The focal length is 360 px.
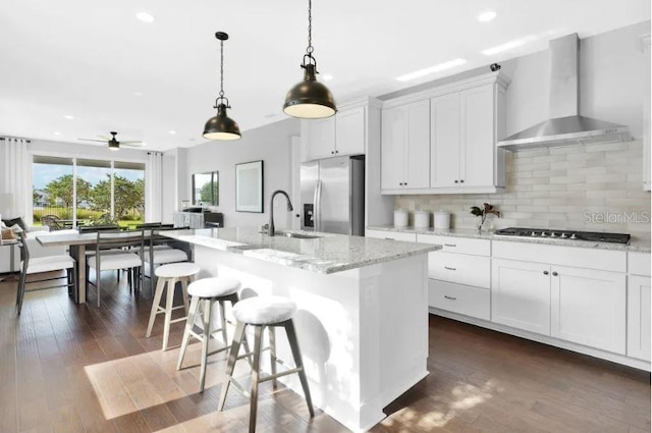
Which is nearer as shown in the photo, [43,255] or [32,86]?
[32,86]

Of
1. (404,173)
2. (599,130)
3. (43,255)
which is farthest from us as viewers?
(43,255)

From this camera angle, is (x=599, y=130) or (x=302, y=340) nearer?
(x=302, y=340)

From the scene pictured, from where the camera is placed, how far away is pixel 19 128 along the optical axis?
6613 mm

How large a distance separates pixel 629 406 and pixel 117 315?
166 inches

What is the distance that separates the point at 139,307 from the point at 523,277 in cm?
387

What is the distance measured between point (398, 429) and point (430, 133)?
2909 millimetres

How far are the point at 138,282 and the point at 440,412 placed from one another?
13.7 ft

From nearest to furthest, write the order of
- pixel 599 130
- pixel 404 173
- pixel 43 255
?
pixel 599 130, pixel 404 173, pixel 43 255

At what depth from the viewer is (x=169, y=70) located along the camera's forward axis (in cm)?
379

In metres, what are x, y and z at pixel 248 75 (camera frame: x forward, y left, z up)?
(3.97, 0.86, 1.55)

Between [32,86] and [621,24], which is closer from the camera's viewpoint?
[621,24]

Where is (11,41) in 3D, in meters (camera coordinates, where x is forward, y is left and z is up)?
(3.09, 2.71, 1.51)

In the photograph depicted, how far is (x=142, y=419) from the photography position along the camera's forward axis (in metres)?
1.94

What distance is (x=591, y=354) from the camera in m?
2.71

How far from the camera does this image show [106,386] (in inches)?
89.4

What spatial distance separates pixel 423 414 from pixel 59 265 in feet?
13.5

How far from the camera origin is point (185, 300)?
133 inches

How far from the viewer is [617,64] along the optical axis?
2932mm

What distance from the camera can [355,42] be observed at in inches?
123

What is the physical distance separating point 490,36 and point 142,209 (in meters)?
9.21

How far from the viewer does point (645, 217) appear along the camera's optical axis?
2.83m

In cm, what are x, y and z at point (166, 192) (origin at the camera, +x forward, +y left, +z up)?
(970, 431, 66)
